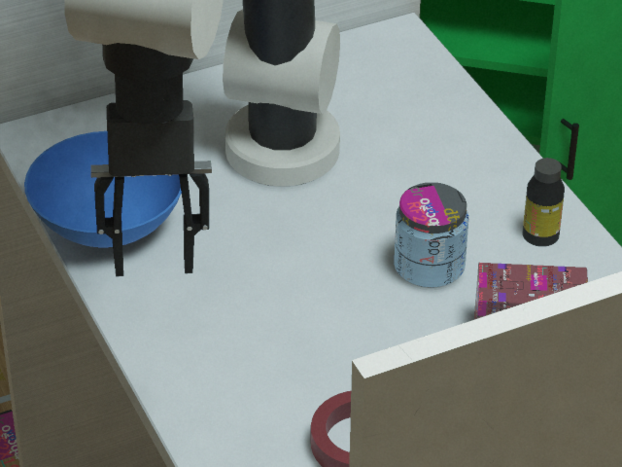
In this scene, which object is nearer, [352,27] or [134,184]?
[134,184]

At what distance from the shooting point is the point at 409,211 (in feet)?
7.206

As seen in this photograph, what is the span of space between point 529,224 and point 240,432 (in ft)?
1.462

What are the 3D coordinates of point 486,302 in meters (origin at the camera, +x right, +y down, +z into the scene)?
(0.187, 0.073, 2.117)

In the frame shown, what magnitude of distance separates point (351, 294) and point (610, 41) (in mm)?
1027

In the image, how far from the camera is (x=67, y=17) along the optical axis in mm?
1734

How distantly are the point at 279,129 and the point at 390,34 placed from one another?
329mm

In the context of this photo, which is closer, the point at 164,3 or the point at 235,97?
the point at 164,3

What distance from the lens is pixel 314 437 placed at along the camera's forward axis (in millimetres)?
2038

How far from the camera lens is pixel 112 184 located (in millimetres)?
2364

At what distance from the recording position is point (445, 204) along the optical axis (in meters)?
2.206

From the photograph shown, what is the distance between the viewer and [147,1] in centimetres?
170.7

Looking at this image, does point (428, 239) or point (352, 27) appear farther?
point (352, 27)

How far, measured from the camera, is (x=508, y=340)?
1439mm

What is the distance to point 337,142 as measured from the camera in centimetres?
239.4

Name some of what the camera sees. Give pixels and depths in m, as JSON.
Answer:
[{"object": "bowl", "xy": [73, 198], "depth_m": 2.347}, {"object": "jar", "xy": [431, 234], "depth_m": 2.191}]

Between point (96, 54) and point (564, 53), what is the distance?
86.5 cm

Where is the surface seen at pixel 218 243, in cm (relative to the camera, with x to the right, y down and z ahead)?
(-10.8, 1.2, 230.0)
